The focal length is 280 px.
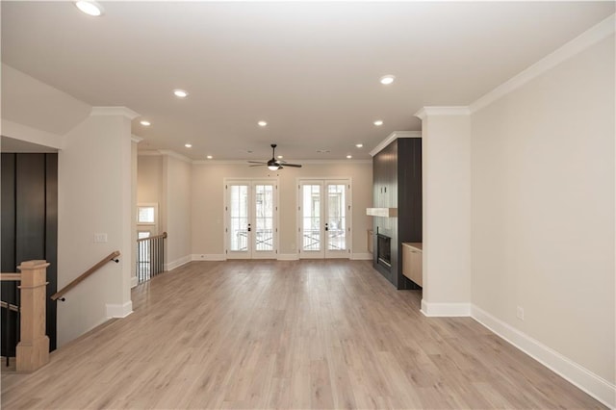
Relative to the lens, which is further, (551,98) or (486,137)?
(486,137)

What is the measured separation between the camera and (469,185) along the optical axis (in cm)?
412

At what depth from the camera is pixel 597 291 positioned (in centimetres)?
233

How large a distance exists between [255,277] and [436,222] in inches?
160

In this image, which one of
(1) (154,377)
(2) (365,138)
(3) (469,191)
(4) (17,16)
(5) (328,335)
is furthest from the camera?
(2) (365,138)

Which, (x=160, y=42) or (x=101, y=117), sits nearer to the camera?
(x=160, y=42)

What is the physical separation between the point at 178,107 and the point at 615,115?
183 inches

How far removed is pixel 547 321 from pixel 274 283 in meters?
4.39

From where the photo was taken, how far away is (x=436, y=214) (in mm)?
4129

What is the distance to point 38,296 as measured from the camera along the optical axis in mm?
2811

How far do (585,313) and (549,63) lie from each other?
2.32 meters

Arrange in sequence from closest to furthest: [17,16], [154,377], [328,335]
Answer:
[17,16]
[154,377]
[328,335]

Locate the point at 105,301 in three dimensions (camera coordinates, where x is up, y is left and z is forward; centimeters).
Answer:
(-139, 292, 407)

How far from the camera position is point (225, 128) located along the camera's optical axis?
5113 mm

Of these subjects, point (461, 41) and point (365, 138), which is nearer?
point (461, 41)

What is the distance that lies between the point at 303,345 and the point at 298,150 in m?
4.97

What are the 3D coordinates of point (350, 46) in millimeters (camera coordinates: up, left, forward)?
(1404, -380, 2506)

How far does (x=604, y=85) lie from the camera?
229 centimetres

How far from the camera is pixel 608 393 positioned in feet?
7.29

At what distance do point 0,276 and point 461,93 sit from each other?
5.49 m

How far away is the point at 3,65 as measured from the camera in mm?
2826

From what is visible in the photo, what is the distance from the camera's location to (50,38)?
2.38m

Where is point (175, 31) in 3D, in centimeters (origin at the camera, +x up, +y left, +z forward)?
(140, 107, 228)
